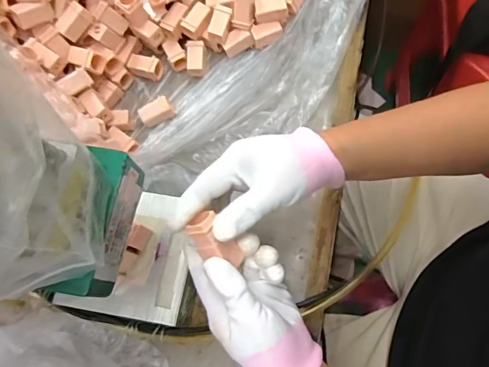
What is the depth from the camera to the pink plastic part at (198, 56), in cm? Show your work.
Opposite edges: (197, 40), (197, 76)
Actual size parallel to the image plane ≈ 4.2 cm
Size in the image = 76 − 40 = 36 px
Focal length ≈ 420 px
Distance from the camera = focal length × actual size ÷ size in the image = 420 × 4.2 ÷ 36 = 49.0 cm
